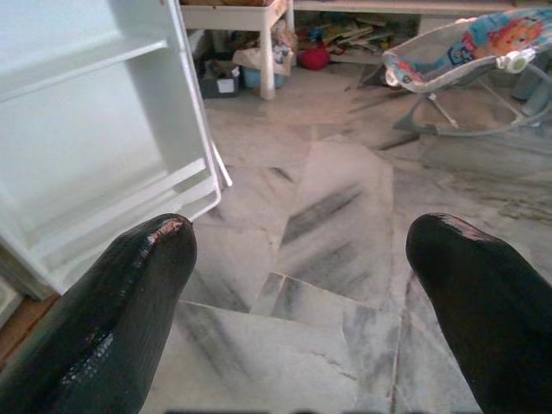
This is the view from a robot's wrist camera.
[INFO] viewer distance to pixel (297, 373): 0.80 meters
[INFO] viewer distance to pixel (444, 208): 1.14 meters
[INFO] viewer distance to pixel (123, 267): 0.07 meters
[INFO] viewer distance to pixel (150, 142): 0.70 meters
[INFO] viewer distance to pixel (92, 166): 0.64 meters
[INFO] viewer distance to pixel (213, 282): 0.98 meters
